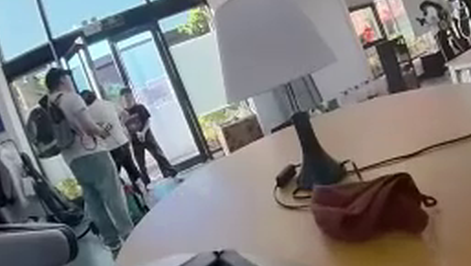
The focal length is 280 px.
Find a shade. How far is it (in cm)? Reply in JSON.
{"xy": [270, 46], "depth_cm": 39.2}
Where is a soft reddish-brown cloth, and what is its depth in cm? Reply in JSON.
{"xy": [356, 210], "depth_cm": 27.5}
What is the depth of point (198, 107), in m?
4.136
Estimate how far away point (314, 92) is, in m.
4.066
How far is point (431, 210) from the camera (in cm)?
26.3
